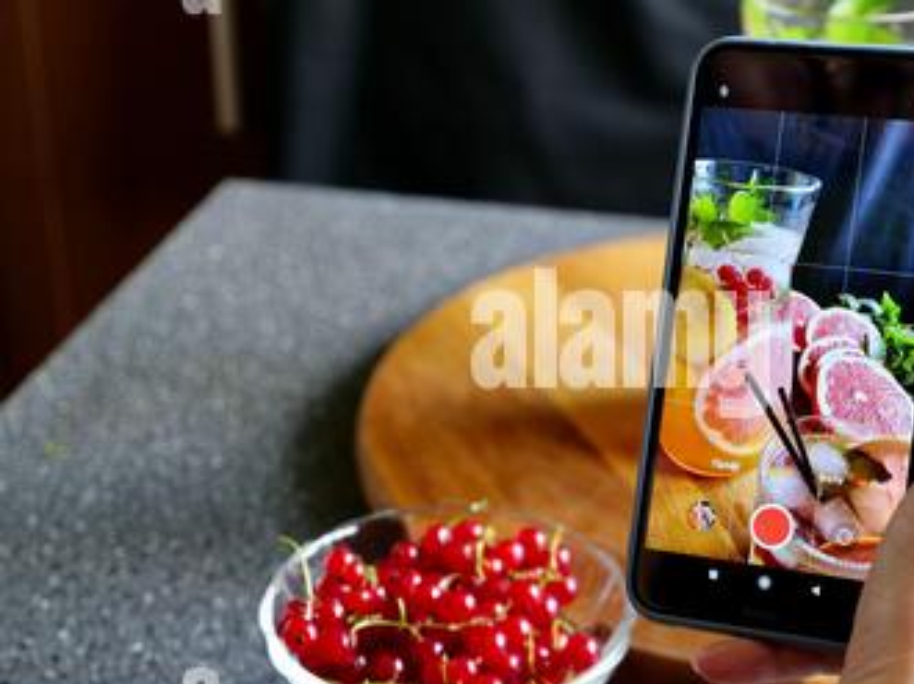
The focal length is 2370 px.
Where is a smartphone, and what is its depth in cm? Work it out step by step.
Pixel: (796, 328)
Edge pixels: (740, 632), (851, 51)
Size in pixels = sqrt((851 - 740)^2 + (632 - 51)^2) = 592 px
True size ≈ 16.7 cm
Distance = focal length * true size / size in pixels = 2370 * 16.7 / 592 = 66.9 cm
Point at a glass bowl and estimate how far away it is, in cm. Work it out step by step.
Pixel: (414, 522)
Edge pixels: (270, 582), (630, 605)
Size in pixels = sqrt((630 - 270)^2 + (605 - 582)^2) = 361 px
True size ≈ 12.0 cm
Distance = focal length * true size / size in pixels = 2370 * 12.0 / 361 = 78.8 cm
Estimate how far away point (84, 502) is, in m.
0.92
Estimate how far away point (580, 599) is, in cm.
78.7
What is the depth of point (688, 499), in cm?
69.0
